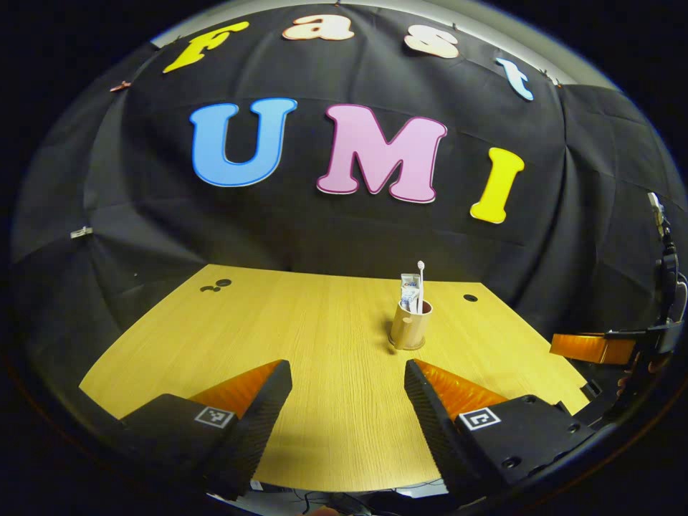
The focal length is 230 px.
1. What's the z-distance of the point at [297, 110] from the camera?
49.3 centimeters.
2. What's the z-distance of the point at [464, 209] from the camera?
65.0 centimeters.
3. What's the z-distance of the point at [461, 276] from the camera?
78.5 centimeters.
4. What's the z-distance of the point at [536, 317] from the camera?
71.2 centimeters.
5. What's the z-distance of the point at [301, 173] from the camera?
59.8 centimeters.
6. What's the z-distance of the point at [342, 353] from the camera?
43.1 centimeters.
